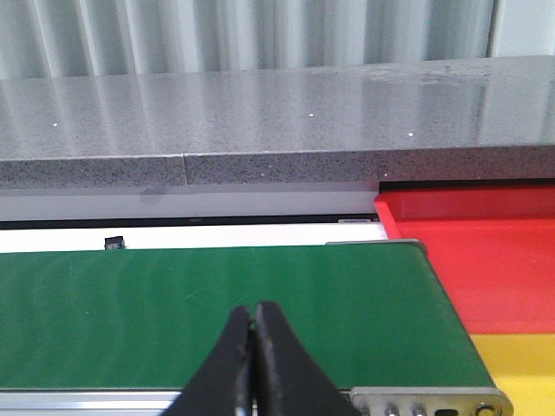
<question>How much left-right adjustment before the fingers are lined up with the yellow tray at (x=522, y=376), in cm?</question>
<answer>18.5 to the right</answer>
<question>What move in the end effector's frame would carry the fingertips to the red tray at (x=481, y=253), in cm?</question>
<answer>22.6 to the right / 13.1 down / 33.0 forward</answer>
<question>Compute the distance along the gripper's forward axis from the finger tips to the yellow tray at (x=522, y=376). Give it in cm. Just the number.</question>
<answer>16.9</answer>
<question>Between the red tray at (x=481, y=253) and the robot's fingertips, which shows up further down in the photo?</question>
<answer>the robot's fingertips</answer>
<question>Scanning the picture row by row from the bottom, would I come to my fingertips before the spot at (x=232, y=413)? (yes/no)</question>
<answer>no</answer>
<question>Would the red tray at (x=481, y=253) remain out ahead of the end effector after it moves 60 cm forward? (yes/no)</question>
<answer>no</answer>
